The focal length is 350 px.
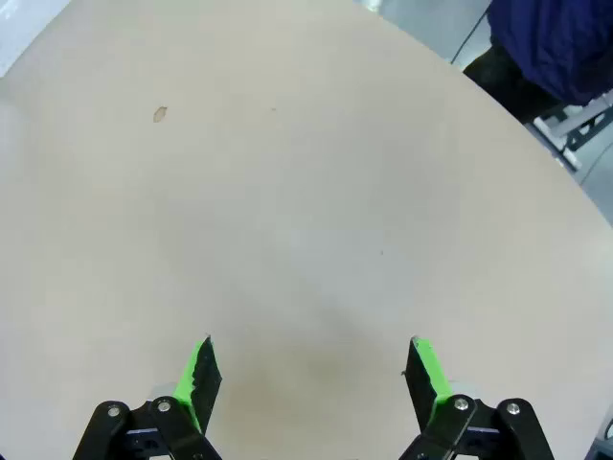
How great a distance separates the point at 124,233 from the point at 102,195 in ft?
0.129

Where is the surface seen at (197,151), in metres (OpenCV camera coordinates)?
(-0.088, -0.073, 0.260)

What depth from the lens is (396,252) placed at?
26.9cm

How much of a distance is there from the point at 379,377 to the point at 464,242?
0.133 metres

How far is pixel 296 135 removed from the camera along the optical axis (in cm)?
27.4

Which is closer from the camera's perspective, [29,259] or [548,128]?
[29,259]

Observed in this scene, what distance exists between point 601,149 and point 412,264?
6.505 ft

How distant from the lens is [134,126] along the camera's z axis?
256mm

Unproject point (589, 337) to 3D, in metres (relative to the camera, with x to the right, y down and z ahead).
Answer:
(0.313, 0.104, 0.289)

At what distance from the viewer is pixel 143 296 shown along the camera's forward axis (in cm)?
23.5

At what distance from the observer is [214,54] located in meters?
0.278

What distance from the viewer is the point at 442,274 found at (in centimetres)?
27.2

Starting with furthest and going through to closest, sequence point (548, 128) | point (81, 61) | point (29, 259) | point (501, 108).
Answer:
point (548, 128) > point (501, 108) > point (81, 61) > point (29, 259)

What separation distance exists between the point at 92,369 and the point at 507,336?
0.348 metres

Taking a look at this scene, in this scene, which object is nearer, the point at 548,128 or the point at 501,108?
the point at 501,108

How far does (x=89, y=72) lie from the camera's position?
0.847 feet

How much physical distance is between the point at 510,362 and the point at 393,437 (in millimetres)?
127

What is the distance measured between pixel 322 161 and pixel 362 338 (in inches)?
5.57

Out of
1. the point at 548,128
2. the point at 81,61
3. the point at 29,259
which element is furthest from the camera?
the point at 548,128

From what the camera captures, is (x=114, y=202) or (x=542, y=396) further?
(x=542, y=396)

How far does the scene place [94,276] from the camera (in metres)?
0.231

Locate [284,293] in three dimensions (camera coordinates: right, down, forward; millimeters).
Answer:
(-18, 36, 251)

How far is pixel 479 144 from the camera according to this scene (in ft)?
0.990
